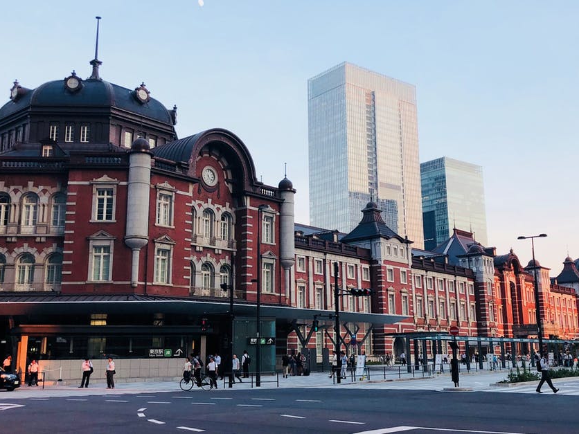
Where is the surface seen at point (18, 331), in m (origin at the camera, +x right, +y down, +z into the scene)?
(-15.90, 6.75, 37.65)

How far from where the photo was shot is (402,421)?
49.7 ft

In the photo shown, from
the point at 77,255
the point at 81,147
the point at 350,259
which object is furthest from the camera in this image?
the point at 350,259

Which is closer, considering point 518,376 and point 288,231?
point 518,376

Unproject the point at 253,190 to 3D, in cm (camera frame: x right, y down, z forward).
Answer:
(-287, -213, 5048)

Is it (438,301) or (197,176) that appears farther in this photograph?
(438,301)

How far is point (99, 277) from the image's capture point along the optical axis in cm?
4129

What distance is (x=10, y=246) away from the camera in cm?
4184

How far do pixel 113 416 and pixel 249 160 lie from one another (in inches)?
1370

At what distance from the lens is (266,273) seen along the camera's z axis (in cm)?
5059

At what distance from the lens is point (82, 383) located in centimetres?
3339

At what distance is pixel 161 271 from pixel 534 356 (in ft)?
106

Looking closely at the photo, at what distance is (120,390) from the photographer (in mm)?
30733

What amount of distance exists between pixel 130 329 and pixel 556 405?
26609 mm

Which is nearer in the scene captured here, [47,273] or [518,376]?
[518,376]

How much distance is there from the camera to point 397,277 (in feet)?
233

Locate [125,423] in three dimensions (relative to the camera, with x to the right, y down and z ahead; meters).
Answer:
(-3.89, 4.88, 15.14)

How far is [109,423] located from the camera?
15190 mm

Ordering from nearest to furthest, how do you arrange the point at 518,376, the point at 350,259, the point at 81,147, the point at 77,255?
the point at 518,376
the point at 77,255
the point at 81,147
the point at 350,259

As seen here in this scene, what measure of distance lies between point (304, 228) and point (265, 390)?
144ft

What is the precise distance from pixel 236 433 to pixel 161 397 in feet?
42.6

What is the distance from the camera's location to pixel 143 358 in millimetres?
39464

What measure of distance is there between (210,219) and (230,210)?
2203 mm
